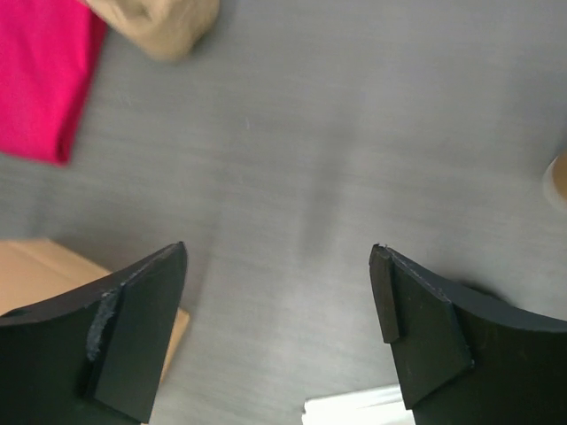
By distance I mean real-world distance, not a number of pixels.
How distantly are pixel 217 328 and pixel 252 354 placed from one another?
0.157ft

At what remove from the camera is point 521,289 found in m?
0.339

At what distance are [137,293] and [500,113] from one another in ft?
1.269

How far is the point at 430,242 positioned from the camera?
35.6 cm

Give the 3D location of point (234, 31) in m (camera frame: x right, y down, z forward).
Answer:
(-0.060, -0.213, 0.406)

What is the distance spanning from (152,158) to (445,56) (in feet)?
1.138

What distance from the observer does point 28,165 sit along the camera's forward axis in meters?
0.439

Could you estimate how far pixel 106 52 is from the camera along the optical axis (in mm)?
431

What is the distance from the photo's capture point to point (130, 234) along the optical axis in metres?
0.410

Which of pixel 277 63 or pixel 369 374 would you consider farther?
pixel 277 63

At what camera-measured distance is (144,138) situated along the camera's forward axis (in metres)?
0.415

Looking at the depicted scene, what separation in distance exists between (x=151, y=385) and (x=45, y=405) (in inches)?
1.99

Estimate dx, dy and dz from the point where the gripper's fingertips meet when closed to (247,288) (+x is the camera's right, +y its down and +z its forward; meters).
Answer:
(-0.038, 0.066, 0.234)

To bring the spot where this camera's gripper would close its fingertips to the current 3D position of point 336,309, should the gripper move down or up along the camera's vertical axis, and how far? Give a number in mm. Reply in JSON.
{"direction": "down", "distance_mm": 85}

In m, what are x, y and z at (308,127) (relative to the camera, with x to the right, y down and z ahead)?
(0.026, -0.093, 0.385)

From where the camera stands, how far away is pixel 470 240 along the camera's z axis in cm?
35.0

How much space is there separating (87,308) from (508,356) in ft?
0.282

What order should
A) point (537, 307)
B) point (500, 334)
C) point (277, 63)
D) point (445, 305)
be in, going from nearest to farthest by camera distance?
point (500, 334) < point (445, 305) < point (537, 307) < point (277, 63)

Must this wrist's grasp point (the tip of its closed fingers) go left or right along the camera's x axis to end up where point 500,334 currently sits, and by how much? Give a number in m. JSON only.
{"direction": "right", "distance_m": 0.042}

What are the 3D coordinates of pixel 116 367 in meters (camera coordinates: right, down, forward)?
(-0.044, 0.041, 0.090)

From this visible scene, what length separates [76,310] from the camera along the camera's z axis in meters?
0.076

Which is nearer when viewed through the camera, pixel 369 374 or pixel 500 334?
pixel 500 334

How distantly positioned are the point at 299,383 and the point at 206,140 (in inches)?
11.36

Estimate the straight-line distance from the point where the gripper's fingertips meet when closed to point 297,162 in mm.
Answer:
246

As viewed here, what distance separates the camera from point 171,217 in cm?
40.3

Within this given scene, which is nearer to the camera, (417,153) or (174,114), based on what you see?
(417,153)

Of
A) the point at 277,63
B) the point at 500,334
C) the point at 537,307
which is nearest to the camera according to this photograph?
the point at 500,334
